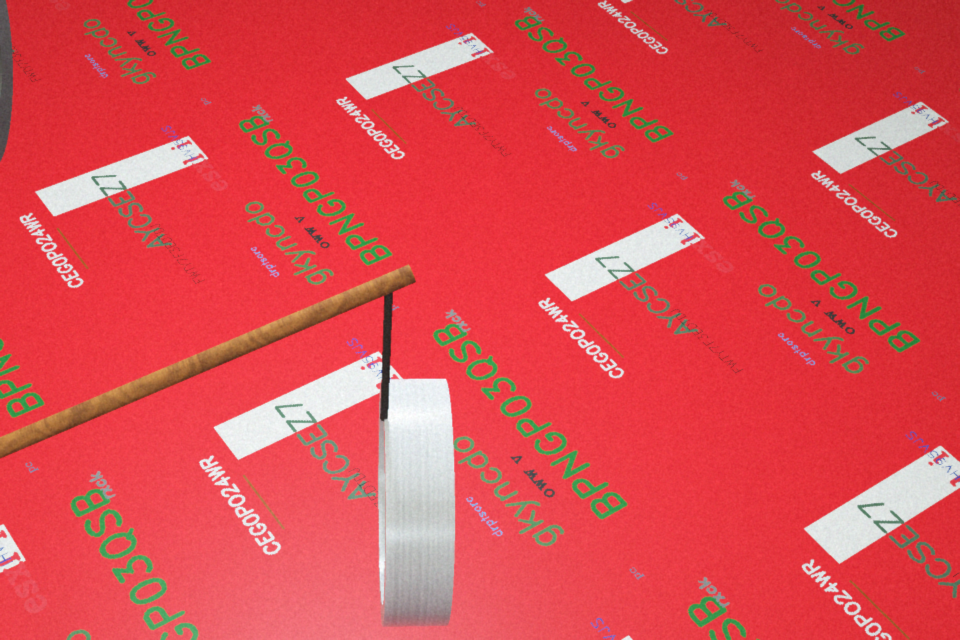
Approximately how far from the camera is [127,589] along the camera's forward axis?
0.822 metres

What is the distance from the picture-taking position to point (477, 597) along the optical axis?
83.3 cm

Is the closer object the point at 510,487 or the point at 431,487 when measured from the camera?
the point at 431,487

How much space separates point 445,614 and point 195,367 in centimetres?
13.6

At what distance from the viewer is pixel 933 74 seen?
1194mm

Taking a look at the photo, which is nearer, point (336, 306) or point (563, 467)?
point (336, 306)

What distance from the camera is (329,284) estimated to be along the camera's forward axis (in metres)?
0.991

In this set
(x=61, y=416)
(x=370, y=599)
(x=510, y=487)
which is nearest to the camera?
(x=61, y=416)

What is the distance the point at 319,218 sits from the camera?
1034 mm

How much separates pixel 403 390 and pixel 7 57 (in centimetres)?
18.3

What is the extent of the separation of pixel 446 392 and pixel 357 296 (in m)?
0.079

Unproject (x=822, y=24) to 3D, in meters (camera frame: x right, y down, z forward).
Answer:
(0.270, -0.233, 1.231)

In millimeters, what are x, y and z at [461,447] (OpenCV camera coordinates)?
(-11, 74, 904)

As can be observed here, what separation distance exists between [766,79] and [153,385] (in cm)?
77.5

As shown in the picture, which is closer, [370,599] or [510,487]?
[370,599]

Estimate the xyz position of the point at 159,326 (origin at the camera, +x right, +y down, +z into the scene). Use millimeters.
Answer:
(-196, 4, 955)

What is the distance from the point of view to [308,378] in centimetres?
93.4

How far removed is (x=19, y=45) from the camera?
114.3cm

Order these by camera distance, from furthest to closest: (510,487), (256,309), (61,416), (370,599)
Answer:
(256,309) > (510,487) > (370,599) > (61,416)

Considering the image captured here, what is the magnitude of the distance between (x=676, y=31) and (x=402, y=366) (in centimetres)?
41.7

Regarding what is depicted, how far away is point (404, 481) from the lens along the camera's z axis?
54.4 centimetres

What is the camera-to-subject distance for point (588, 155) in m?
1.098
